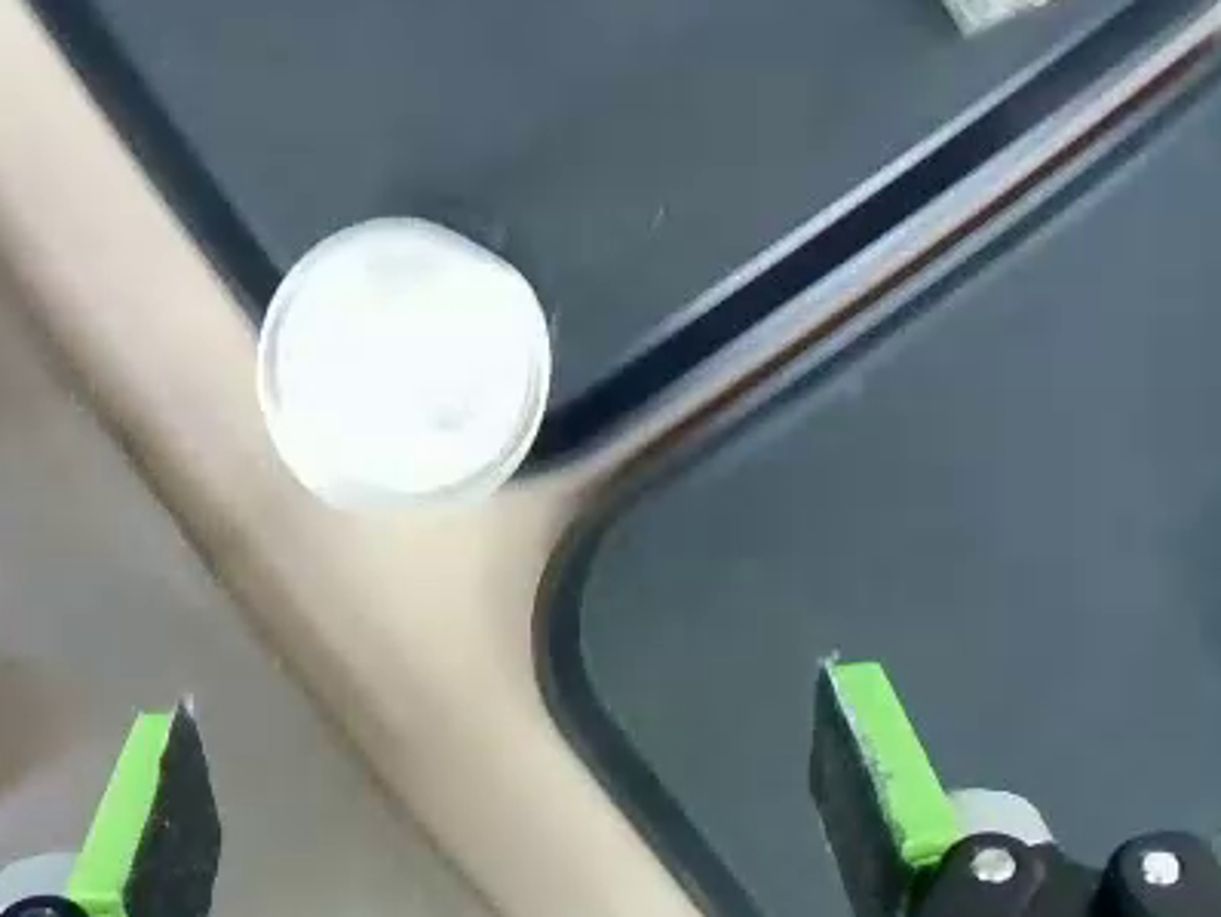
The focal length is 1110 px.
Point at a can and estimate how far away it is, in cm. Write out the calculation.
Pixel: (406, 366)
Endpoints: (259, 361), (550, 361)
Apparent size = 550 - 259 = 291 px
True size ~ 5.1 cm
Distance from the camera = focal length * true size / apparent size = 1110 * 5.1 / 291 = 19.5 cm
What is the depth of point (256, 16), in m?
0.299
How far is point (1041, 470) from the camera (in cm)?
30.1
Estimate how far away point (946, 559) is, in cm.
30.7
